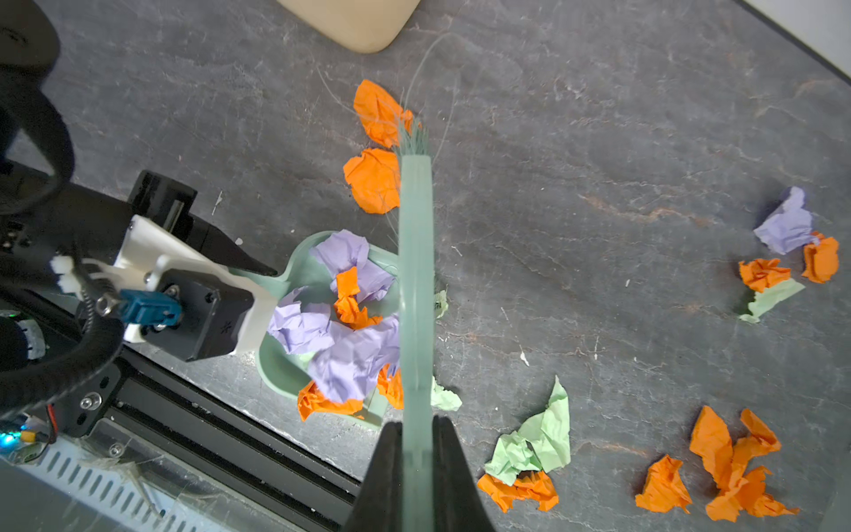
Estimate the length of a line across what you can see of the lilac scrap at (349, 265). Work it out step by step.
Actual size: about 6.7 cm
Endpoints: (328, 237), (375, 300)
Apparent size = sqrt((375 - 328)^2 + (300 - 237)^2) = 79 px
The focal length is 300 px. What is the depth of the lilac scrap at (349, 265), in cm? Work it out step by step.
Distance = focal length * actual size / apparent size = 300 * 6.7 / 79 = 25.4 cm
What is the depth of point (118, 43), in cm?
31.6
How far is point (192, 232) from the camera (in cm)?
18.6
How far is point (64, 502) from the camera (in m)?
0.278
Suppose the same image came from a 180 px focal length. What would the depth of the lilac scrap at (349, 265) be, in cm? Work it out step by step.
Distance = focal length * actual size / apparent size = 180 * 6.7 / 79 = 15.3 cm
